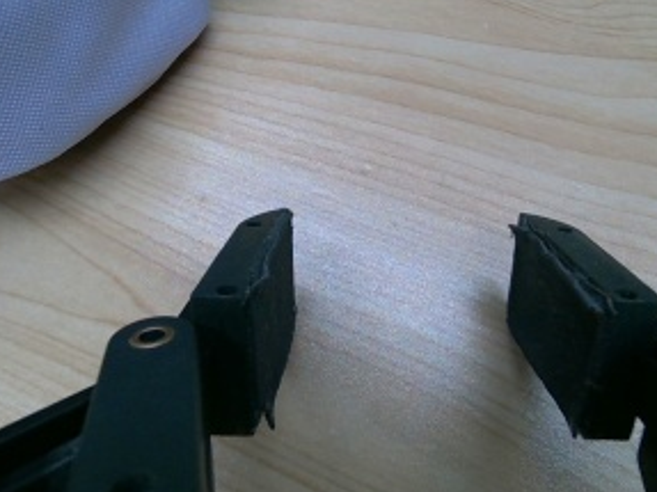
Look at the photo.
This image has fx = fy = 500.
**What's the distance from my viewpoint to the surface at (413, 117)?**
Looks like 13.4 cm.

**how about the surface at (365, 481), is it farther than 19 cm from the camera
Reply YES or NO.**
NO.

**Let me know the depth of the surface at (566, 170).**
Looks like 12.4 cm.

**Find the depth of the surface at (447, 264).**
Its depth is about 11.3 cm.

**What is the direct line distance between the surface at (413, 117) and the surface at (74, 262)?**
It's about 9.1 cm.

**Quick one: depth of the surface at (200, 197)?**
Close to 12.4 cm.

